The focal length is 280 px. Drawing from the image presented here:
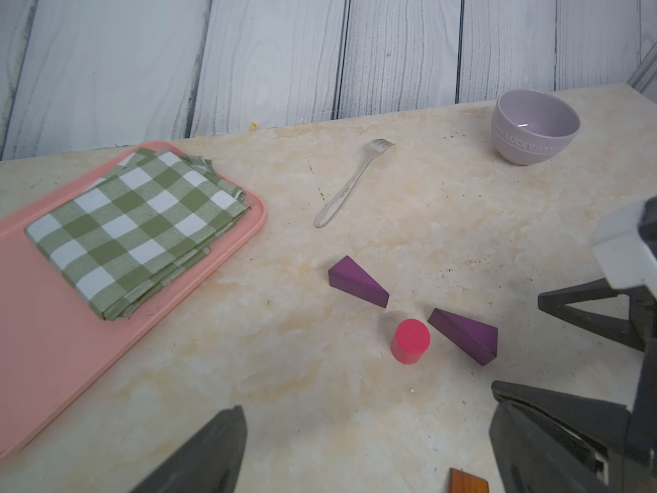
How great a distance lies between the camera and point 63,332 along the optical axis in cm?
27.1

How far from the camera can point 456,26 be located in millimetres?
437

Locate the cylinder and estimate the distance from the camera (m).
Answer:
(410, 341), 0.222 m

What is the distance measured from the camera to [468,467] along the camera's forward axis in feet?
0.633

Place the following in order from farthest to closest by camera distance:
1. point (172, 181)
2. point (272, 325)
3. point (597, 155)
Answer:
point (597, 155)
point (172, 181)
point (272, 325)

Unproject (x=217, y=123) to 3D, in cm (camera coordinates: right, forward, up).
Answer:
(-16.3, 44.9, 17.2)

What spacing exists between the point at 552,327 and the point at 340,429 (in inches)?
9.03

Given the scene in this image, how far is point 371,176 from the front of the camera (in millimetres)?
384

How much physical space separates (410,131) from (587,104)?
0.382 metres

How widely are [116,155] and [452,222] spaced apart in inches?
17.92

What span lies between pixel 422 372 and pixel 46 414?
0.298 metres

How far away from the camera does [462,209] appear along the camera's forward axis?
34.4 centimetres

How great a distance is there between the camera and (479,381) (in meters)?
0.227

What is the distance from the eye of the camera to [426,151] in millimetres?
413

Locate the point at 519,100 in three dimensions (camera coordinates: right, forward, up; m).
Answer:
(0.285, 0.387, 0.202)

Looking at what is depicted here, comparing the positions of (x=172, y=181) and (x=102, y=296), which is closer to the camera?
(x=102, y=296)

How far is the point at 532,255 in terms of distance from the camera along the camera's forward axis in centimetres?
30.0

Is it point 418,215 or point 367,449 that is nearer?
point 367,449
